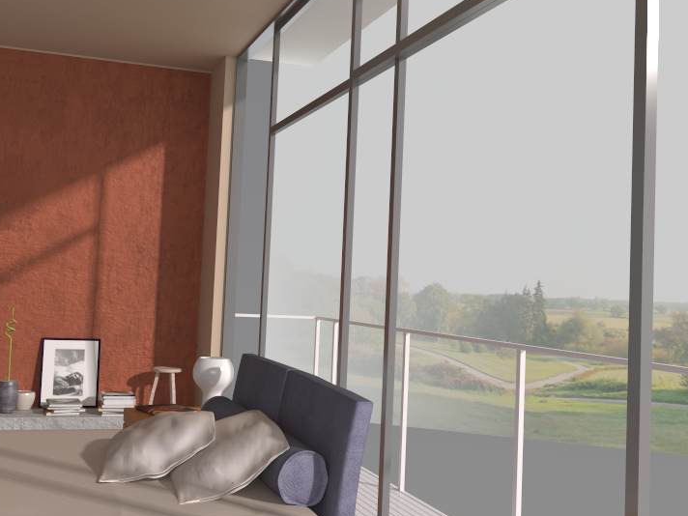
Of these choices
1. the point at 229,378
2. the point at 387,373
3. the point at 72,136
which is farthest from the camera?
the point at 72,136

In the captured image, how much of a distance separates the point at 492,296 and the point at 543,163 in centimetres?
376

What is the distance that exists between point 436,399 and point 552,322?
3.74 metres

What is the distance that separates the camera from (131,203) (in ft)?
23.5

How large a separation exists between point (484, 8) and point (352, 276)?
21.2 metres

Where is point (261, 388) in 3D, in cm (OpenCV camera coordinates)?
(-38, 61, 400)

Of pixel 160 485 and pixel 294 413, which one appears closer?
pixel 160 485

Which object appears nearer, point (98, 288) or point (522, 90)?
point (98, 288)

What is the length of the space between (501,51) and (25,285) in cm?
1866

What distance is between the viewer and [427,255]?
77.5ft

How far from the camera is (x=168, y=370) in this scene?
6885mm

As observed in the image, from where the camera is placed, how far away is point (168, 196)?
7259 millimetres

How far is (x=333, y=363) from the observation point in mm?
6664

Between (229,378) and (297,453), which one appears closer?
(297,453)

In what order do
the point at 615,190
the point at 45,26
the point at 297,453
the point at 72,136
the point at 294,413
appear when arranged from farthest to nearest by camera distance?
the point at 615,190
the point at 72,136
the point at 45,26
the point at 294,413
the point at 297,453

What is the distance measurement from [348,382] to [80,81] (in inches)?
709

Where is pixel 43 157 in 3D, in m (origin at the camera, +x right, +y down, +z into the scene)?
(-2.45, -0.82, 6.92)

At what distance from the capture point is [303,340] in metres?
24.7

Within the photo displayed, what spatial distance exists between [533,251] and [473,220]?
1818 mm

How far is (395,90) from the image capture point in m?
3.90

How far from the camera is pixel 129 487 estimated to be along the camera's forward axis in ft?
10.1

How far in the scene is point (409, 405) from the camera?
23.6m

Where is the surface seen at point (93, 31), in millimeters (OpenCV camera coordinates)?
(-1876, -1695, 6325)
